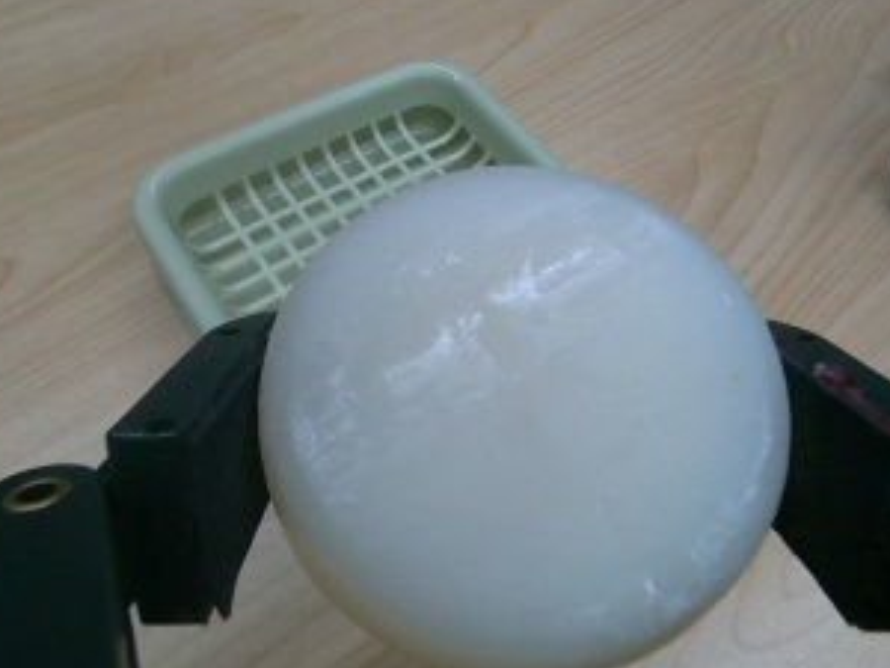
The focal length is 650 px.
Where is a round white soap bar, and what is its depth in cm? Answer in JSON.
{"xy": [523, 402], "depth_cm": 7.0}
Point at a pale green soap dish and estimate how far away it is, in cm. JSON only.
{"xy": [244, 203], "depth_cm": 20.7}
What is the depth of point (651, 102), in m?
0.274
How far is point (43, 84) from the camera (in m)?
0.246
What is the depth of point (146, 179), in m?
0.189
